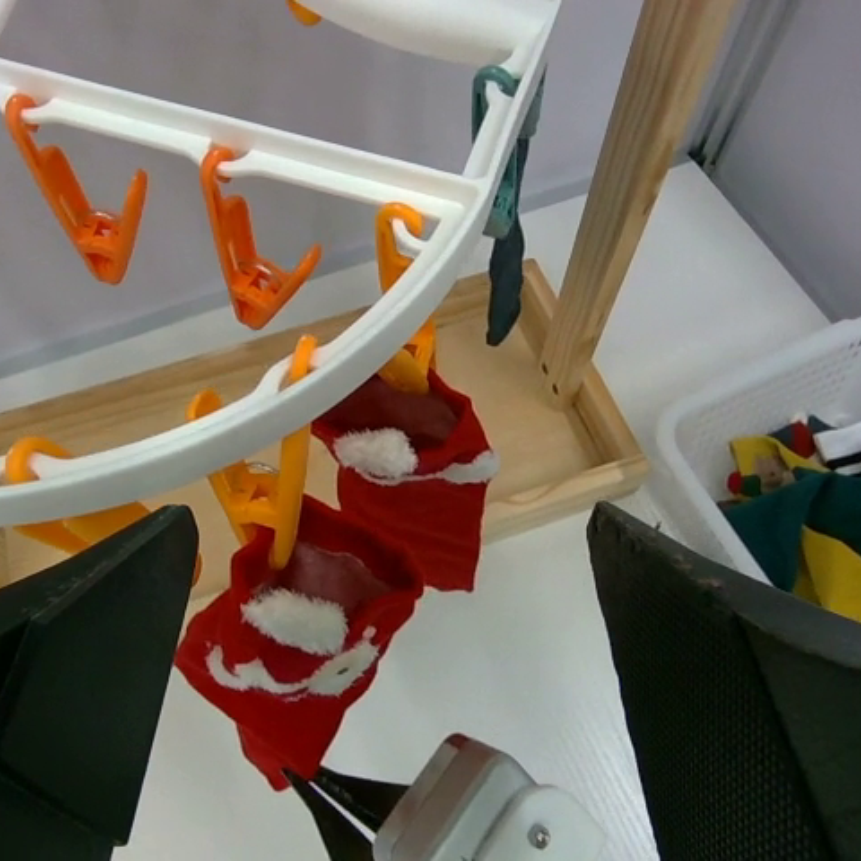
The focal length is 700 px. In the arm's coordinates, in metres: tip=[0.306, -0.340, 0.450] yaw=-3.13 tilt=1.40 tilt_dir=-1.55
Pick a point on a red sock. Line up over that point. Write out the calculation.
Red sock: pixel (417, 458)
Spot straight below the gripper: (401, 746)
Gap right in the picture ≈ 0.009 m
Gap up in the picture ≈ 0.045 m
Picture right, in the arm's axes = (cos(yaw), sin(yaw)) = (cos(-3.13), sin(-3.13)) = (-1.000, -0.012)
Picture up, in the arm's axes = (-sin(yaw), cos(yaw)) = (0.012, -1.000)
Move = gap right × picture right + gap up × picture up = 0.009 × (-1.000, -0.012) + 0.045 × (0.012, -1.000) = (-0.008, -0.045) m
New position = tip + move = (0.306, -0.340) + (-0.008, -0.045) = (0.298, -0.385) m
Length of the move = √((-0.008)² + (-0.045)²) = 0.046 m
Lined up before the move (within 0.02 m)? 0.046 ≥ 0.02, so no
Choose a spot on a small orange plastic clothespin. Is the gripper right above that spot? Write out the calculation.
Small orange plastic clothespin: pixel (103, 237)
Spot straight below the gripper: (401, 746)
Gap right in the picture ≈ -0.097 m
Gap up in the picture ≈ 0.114 m
Picture right, in the arm's axes = (cos(yaw), sin(yaw)) = (cos(-3.13), sin(-3.13)) = (-1.000, -0.012)
Picture up, in the arm's axes = (-sin(yaw), cos(yaw)) = (0.012, -1.000)
Move = gap right × picture right + gap up × picture up = -0.097 × (-1.000, -0.012) + 0.114 × (0.012, -1.000) = (0.098, -0.113) m
New position = tip + move = (0.306, -0.340) + (0.098, -0.113) = (0.404, -0.453) m
Length of the move = √(0.098² + (-0.113)²) = 0.150 m
Lined up (within 0.02 m)? 0.150 ≥ 0.02, so no
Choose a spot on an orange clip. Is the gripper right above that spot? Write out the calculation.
Orange clip: pixel (260, 287)
Spot straight below the gripper: (401, 746)
Gap right in the picture ≈ -0.041 m
Gap up in the picture ≈ 0.093 m
Picture right, in the arm's axes = (cos(yaw), sin(yaw)) = (cos(-3.13), sin(-3.13)) = (-1.000, -0.012)
Picture up, in the arm's axes = (-sin(yaw), cos(yaw)) = (0.012, -1.000)
Move = gap right × picture right + gap up × picture up = -0.041 × (-1.000, -0.012) + 0.093 × (0.012, -1.000) = (0.042, -0.093) m
New position = tip + move = (0.306, -0.340) + (0.042, -0.093) = (0.348, -0.433) m
Length of the move = √(0.042² + (-0.093)²) = 0.102 m
Lined up (within 0.02 m)? 0.102 ≥ 0.02, so no
